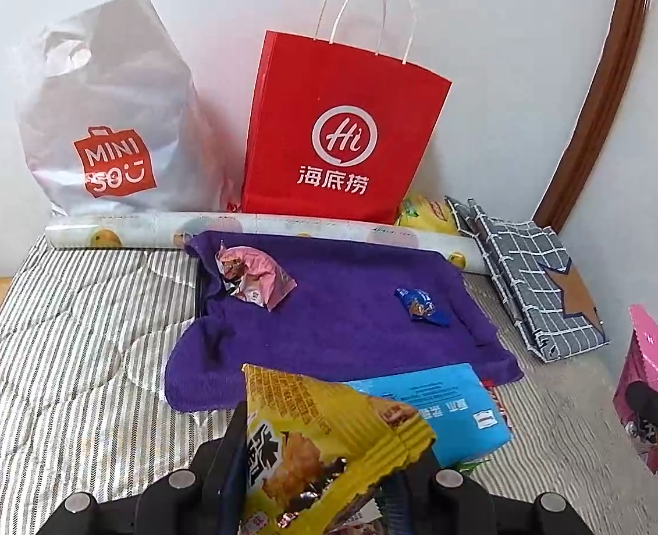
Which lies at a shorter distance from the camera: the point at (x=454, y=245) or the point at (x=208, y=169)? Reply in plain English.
The point at (x=208, y=169) is closer.
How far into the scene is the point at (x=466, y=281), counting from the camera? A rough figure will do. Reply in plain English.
It's about 55 centimeters away.
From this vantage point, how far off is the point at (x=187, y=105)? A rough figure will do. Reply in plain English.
It's roughly 35 centimeters from the lens.
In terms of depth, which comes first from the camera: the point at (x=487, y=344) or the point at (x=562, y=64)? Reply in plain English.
the point at (x=487, y=344)
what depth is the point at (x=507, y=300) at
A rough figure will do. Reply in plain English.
Close to 50 centimeters.
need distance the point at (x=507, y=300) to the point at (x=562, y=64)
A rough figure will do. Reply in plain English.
About 53 centimeters, straight-line.
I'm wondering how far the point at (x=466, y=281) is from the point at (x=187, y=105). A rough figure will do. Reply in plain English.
47 centimeters
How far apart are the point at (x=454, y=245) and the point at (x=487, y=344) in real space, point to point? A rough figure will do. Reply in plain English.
Best guess: 20 centimeters.
